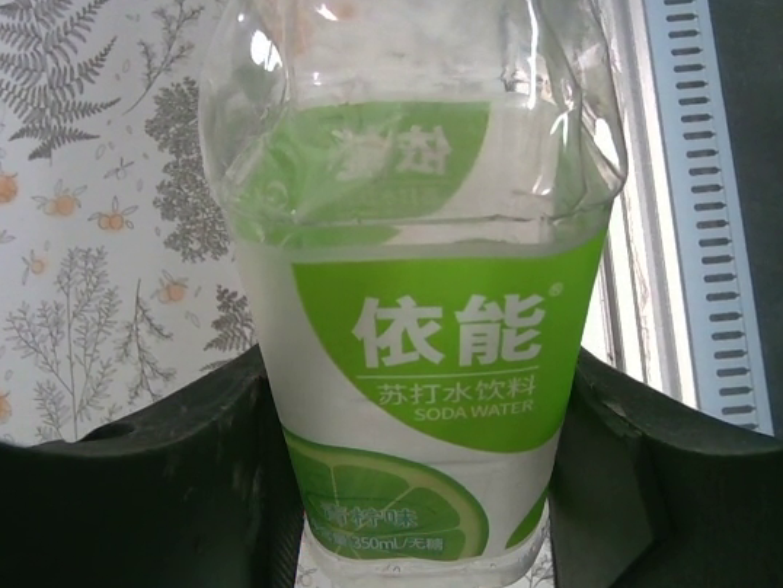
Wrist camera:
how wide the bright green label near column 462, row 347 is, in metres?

The real width of the bright green label near column 462, row 347 is roughly 0.037 metres.

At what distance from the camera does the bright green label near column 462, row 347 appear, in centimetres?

Measured from the camera, the bright green label near column 462, row 347 is 8.1 centimetres away.

